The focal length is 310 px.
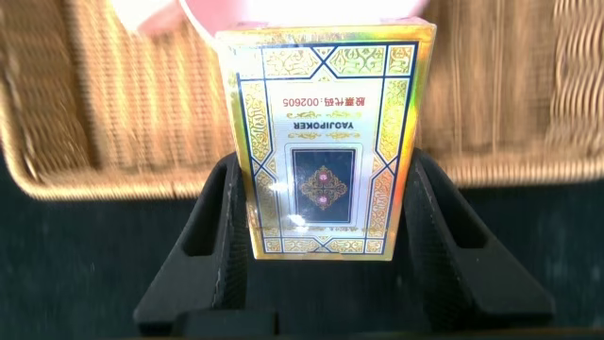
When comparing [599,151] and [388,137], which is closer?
[388,137]

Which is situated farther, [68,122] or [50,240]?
[50,240]

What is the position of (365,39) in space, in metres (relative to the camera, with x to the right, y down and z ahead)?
(0.019, -0.035, 0.081)

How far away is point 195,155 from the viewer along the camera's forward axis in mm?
261

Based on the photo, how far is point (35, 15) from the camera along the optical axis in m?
0.237

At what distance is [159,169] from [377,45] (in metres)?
0.237

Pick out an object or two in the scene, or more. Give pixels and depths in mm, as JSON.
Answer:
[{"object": "box", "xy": [325, 132], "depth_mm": 97}]

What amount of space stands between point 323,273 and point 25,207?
30.5 centimetres

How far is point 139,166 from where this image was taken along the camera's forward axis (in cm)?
27.1

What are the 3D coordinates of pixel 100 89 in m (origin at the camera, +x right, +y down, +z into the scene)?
(-0.172, -0.070, 0.267)

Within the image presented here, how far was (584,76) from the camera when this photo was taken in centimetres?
18.0

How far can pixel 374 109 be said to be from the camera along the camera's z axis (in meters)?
0.092

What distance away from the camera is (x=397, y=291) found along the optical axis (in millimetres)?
251

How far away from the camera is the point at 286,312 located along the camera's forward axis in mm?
273

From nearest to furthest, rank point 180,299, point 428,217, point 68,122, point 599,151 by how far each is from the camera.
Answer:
point 180,299 → point 428,217 → point 599,151 → point 68,122

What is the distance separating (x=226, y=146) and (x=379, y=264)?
0.160 meters

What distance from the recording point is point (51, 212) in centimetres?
30.2

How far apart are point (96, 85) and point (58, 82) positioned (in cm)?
2.7
